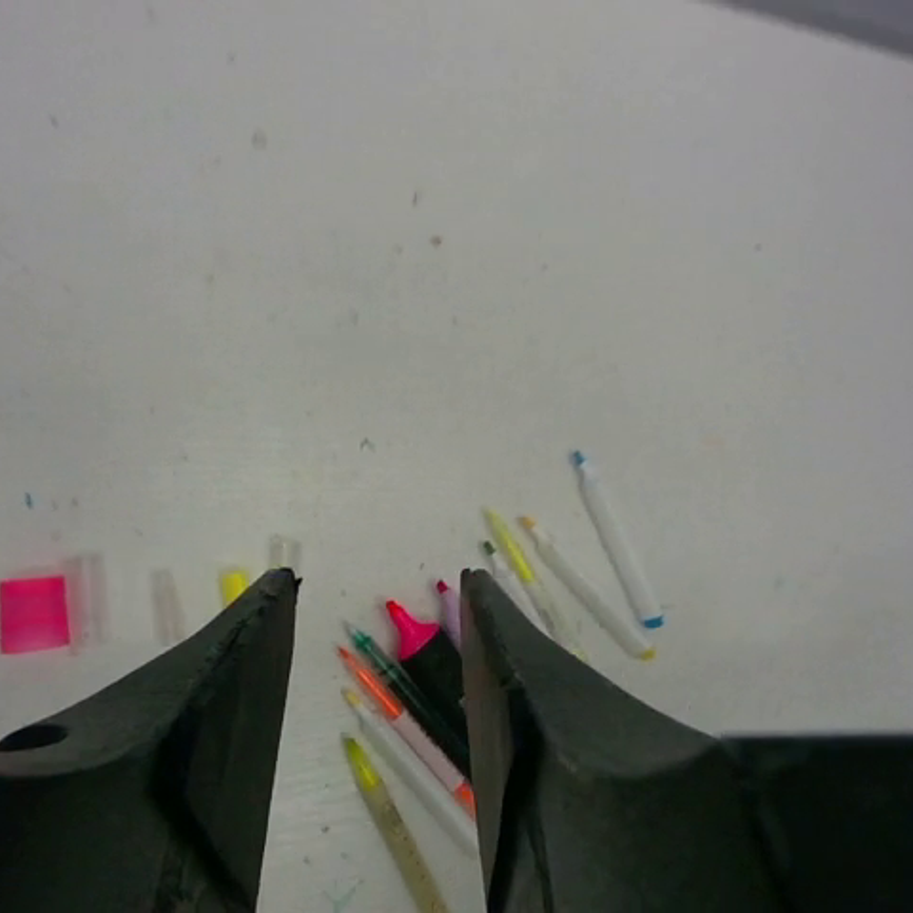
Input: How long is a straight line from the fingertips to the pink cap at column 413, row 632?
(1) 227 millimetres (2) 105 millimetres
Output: 1
